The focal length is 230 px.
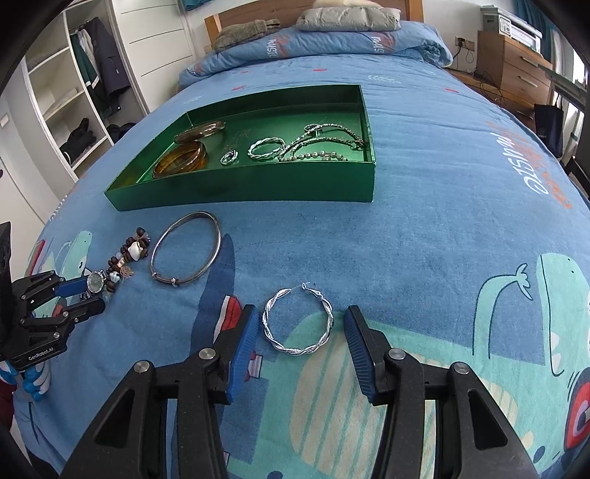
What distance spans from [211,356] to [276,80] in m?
0.641

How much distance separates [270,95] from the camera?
282 millimetres

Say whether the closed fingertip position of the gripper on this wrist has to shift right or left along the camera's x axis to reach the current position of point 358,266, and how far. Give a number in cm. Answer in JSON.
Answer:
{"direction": "right", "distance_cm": 3.3}

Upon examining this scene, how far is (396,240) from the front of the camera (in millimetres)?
135

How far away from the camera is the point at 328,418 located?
0.089m

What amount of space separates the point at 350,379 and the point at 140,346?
0.464 feet

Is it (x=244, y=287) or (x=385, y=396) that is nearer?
(x=385, y=396)

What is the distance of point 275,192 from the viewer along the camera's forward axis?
166mm

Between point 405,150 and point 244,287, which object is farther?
point 405,150

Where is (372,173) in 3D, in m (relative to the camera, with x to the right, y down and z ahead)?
(0.047, -0.051, 0.137)

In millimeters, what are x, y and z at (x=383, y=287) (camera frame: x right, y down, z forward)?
(46, 20, 120)

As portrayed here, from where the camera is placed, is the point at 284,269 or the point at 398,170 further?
the point at 398,170

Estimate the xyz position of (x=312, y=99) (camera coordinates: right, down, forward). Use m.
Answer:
(0.018, -0.223, 0.279)

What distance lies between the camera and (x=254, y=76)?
0.597 meters

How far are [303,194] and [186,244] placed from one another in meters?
0.099

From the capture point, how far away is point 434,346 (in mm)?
96

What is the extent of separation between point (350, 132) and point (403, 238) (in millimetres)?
144

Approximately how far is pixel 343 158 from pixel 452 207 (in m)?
0.100

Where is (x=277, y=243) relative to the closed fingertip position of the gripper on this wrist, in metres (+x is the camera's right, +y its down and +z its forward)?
(-0.016, -0.042, 0.019)

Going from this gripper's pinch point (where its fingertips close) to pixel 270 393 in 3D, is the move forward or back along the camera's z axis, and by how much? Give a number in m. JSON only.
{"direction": "back", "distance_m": 0.029}

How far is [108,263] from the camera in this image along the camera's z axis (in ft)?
0.539

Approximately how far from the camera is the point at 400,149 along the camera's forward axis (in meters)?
0.196

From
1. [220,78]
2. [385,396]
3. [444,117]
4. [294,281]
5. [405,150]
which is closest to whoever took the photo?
[385,396]

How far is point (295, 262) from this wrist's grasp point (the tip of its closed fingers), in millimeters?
31

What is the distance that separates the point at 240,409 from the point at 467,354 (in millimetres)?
126

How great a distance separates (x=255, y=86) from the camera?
1.550 ft

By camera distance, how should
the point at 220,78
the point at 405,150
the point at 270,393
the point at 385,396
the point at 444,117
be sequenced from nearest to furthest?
1. the point at 385,396
2. the point at 270,393
3. the point at 405,150
4. the point at 444,117
5. the point at 220,78
